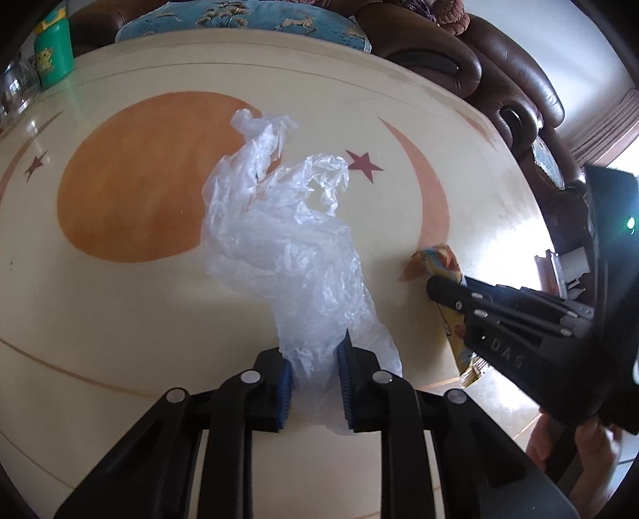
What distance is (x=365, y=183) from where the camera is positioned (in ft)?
0.643

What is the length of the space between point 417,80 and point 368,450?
574mm

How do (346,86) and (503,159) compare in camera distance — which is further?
(503,159)

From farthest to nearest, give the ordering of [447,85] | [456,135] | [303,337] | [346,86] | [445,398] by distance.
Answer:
[447,85] > [456,135] > [346,86] > [303,337] > [445,398]

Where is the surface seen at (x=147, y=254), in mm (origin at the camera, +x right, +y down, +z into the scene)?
(-106, -9, 127)

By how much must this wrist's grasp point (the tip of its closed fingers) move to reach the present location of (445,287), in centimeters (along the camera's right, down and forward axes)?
(8.8, -2.3, 2.0)

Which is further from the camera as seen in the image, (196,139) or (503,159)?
(503,159)

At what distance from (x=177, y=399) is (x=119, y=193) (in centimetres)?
15.7

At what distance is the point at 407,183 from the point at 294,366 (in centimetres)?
19.8

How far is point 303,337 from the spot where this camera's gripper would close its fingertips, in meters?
0.045

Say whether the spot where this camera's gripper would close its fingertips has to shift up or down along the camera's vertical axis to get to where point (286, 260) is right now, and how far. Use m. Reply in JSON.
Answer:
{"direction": "up", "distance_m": 0.038}

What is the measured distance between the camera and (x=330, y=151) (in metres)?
0.198

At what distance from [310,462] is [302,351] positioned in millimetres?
91

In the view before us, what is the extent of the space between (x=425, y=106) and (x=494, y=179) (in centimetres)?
16.2

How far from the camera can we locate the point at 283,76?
228 millimetres

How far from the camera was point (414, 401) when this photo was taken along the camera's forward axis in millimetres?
62

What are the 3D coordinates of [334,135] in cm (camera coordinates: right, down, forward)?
(1.7, -12.6, 20.8)

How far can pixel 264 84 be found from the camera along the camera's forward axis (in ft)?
0.700

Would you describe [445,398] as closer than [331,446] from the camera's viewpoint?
Yes

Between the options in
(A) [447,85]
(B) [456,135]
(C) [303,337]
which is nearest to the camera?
(C) [303,337]

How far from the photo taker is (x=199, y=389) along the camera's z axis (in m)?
0.113

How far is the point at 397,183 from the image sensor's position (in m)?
0.209

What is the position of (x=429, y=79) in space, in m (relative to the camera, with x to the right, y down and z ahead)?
(0.423, -0.711, 0.640)

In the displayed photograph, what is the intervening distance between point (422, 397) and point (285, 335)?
2.15 inches

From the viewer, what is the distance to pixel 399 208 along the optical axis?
0.198 m

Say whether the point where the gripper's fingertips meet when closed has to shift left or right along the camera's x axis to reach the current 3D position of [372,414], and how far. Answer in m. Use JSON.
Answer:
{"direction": "right", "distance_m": 0.017}

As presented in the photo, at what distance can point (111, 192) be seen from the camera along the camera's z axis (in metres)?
0.129
